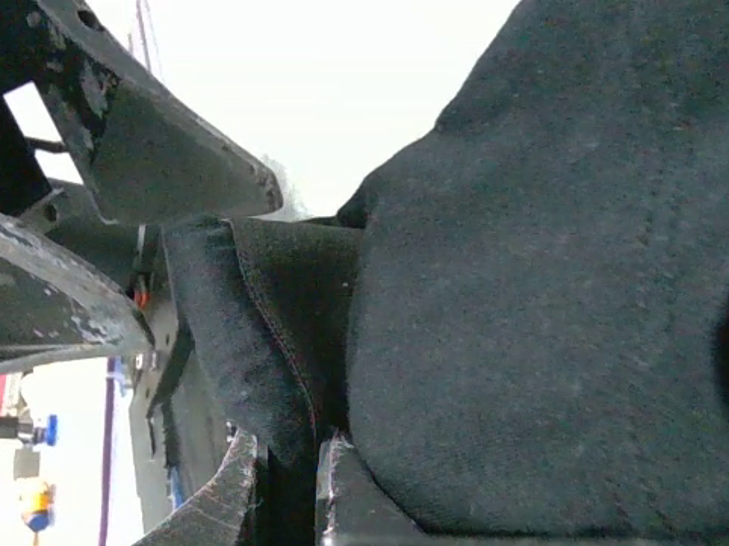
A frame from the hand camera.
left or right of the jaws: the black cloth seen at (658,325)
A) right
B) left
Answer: A
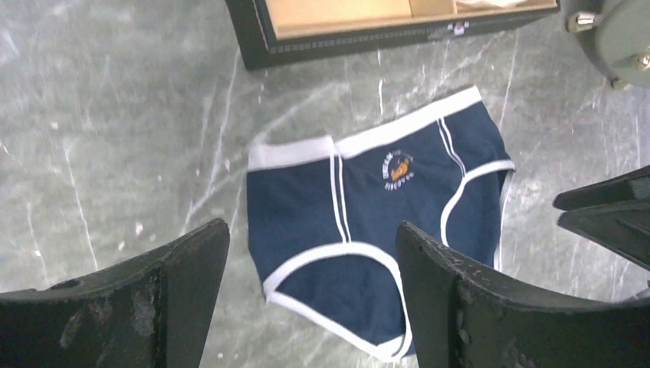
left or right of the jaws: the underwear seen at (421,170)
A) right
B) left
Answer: A
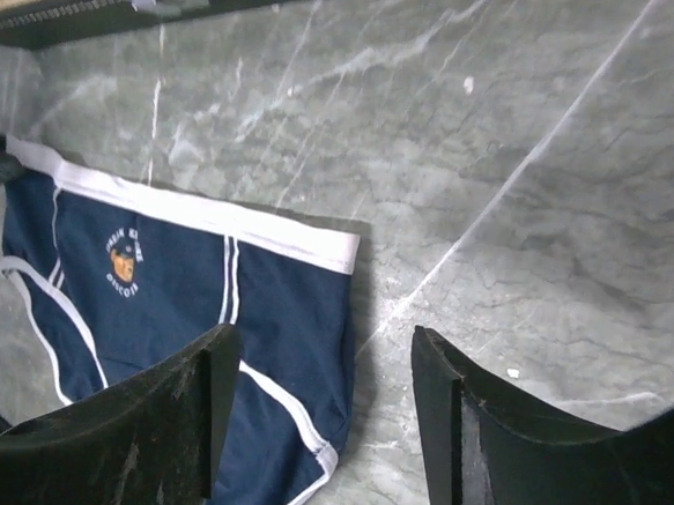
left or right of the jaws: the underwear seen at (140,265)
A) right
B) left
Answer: B
